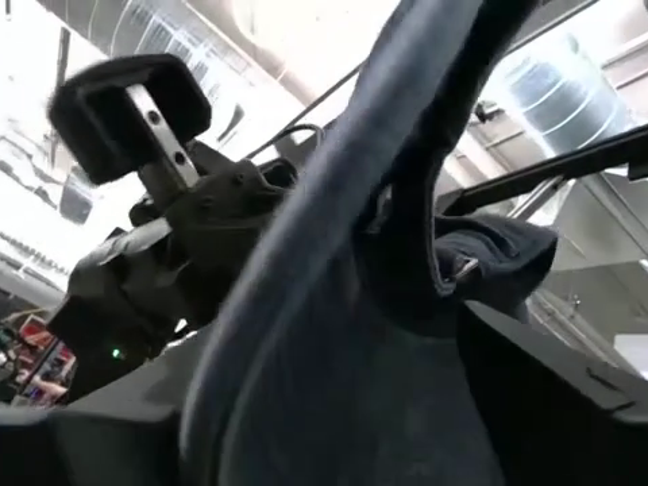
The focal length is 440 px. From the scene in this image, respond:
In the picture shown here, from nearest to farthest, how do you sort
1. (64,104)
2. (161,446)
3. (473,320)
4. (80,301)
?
1. (161,446)
2. (473,320)
3. (64,104)
4. (80,301)

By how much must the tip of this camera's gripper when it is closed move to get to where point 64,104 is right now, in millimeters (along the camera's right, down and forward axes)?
(-122, -79, 77)

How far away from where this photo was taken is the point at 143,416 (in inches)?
2.08

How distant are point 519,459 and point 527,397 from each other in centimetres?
1.3

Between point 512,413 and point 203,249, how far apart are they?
0.143m

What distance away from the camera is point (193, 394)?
0.063 metres

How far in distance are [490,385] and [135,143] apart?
0.606 feet

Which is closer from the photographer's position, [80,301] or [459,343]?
[459,343]

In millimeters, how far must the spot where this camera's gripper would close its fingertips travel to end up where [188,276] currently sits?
113

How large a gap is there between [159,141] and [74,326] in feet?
0.454

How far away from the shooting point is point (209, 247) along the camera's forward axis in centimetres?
19.0

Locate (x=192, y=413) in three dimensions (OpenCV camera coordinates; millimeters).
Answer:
(-19, 24, 62)

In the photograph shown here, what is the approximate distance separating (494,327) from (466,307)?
0.047ft

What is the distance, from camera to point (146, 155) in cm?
20.9

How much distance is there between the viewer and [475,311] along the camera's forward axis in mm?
99

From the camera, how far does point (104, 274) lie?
0.228 m

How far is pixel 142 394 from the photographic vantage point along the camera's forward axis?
0.198ft

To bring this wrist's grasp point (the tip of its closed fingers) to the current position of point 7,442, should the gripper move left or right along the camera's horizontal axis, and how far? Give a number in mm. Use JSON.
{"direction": "left", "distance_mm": 37}

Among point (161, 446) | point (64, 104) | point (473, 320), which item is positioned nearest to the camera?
point (161, 446)

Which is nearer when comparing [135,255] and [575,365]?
[575,365]

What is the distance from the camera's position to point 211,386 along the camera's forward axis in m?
0.069

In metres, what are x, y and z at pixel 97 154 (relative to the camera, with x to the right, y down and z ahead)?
(-0.102, -0.040, 0.198)

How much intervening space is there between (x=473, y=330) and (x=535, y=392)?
2.4 centimetres

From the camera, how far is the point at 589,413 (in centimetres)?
6.2

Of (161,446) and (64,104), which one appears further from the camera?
(64,104)

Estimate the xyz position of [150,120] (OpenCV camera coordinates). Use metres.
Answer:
(-0.084, -0.059, 0.213)

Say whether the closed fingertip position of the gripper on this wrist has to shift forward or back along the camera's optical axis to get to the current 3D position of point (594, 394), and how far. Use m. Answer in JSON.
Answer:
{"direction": "back", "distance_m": 0.047}
